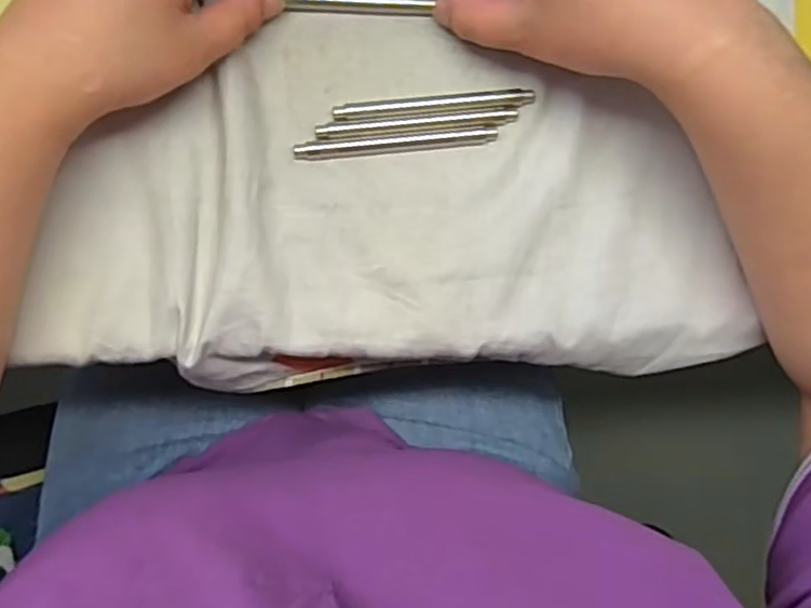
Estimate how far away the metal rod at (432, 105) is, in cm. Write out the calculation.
Endpoints: (331, 114), (535, 96)
True span ≈ 9.5 cm
Span in pixels = √((535 − 331)² + (114 − 96)²) = 205 px
Focal length ≈ 720 px
Depth = focal length × true span ÷ span in pixels = 720 × 9.5 ÷ 205 = 33.4 cm
